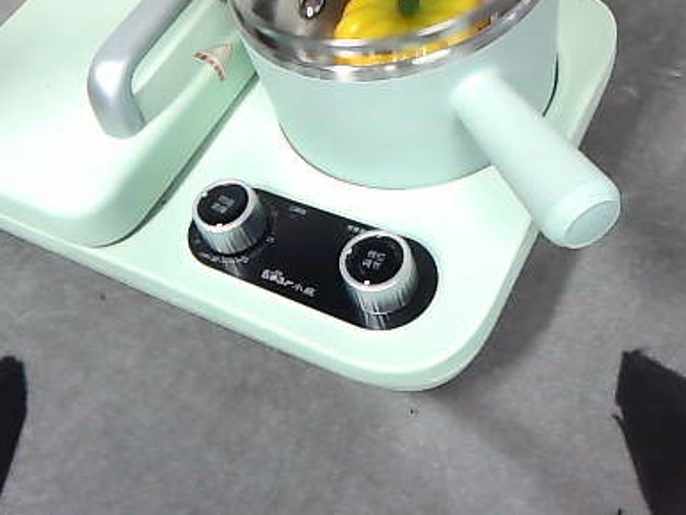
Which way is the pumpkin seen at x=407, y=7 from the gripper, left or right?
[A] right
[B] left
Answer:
A
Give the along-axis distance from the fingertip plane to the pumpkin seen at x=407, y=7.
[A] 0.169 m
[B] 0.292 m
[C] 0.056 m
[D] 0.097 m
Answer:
B
